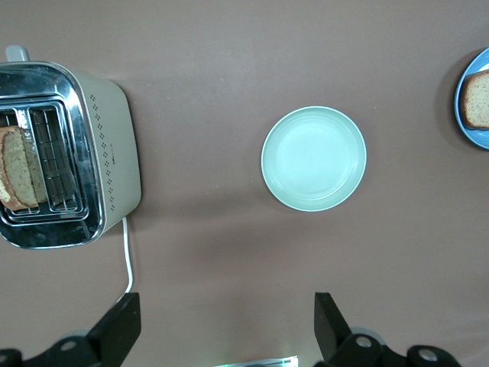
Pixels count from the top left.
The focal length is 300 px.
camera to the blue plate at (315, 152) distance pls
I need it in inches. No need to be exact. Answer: approx. 23 inches
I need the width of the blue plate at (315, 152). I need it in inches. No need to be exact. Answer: approx. 8 inches
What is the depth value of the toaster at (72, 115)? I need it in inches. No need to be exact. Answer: approx. 15 inches
